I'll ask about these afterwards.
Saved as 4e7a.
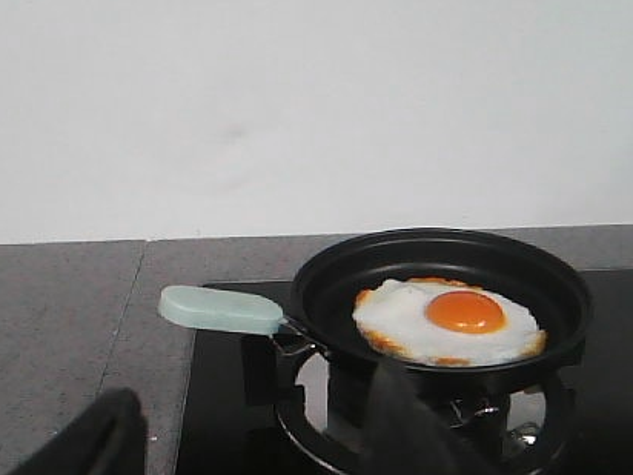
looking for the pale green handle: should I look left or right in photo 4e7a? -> Left.
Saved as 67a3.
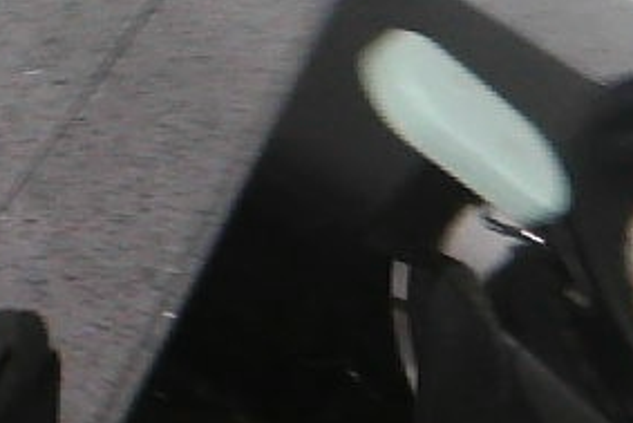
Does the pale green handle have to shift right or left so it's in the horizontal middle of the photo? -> Left.
